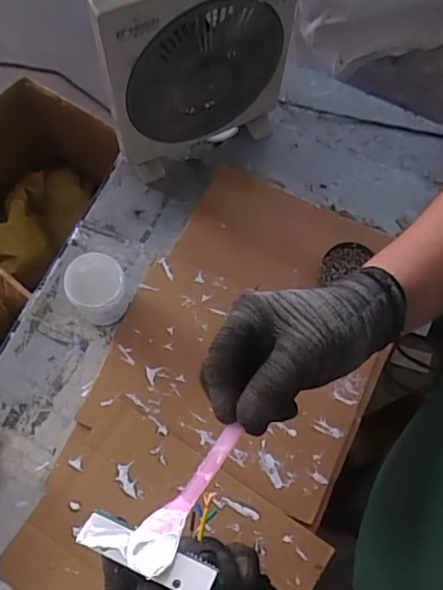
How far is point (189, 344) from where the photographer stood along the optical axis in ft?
3.070

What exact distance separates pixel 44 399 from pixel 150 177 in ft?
1.487

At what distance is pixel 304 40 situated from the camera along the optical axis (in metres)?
1.268

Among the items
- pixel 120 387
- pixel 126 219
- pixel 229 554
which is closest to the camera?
pixel 229 554

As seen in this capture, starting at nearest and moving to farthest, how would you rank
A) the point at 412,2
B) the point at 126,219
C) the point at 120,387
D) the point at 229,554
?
the point at 229,554, the point at 120,387, the point at 126,219, the point at 412,2

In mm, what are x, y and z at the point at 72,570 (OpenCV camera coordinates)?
(-232, 429, 796)

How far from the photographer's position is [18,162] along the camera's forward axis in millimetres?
1362

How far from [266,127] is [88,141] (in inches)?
18.74

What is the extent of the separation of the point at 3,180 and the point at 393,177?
3.047 feet

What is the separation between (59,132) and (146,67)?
55.6 centimetres

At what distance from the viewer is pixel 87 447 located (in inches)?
33.88

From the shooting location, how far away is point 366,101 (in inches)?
44.54

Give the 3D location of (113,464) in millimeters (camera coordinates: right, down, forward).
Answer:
(-175, 275, 851)

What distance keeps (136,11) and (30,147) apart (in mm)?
685

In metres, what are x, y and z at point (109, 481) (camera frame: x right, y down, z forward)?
(-0.180, 0.300, 0.841)

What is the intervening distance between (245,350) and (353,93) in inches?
36.86

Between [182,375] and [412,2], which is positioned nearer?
[182,375]

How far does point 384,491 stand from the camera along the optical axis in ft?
1.400

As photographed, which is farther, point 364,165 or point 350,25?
point 350,25

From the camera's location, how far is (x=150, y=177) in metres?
1.043

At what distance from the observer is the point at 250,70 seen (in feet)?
3.097

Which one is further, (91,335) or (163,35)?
(91,335)

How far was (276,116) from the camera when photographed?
111.3 cm
